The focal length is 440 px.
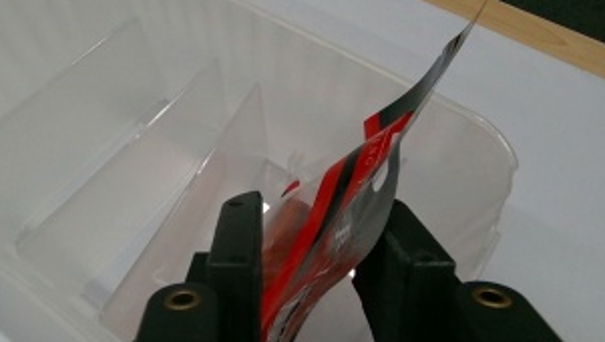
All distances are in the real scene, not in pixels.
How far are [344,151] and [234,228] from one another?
0.140 m

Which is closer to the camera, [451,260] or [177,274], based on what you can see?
[451,260]

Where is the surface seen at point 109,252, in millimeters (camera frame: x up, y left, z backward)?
(-42, 99, -216)

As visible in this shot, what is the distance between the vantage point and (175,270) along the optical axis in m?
0.190

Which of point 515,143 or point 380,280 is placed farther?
point 515,143

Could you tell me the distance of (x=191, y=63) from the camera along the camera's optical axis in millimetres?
240

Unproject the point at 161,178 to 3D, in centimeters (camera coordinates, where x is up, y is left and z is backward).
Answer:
(-0.4, 7.3, -22.2)

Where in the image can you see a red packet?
(350, 198)

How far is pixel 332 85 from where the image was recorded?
196 mm

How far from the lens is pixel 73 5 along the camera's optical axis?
22.7cm

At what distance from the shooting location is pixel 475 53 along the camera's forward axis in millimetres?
320

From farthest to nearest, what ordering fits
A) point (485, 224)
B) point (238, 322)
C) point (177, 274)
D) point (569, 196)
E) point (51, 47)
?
1. point (569, 196)
2. point (51, 47)
3. point (177, 274)
4. point (485, 224)
5. point (238, 322)

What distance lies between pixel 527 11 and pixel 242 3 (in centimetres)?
143.9

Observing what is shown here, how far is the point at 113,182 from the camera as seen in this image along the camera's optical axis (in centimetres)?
18.9

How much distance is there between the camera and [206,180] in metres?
0.188

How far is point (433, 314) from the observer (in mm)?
76

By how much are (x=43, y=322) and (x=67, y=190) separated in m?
0.075
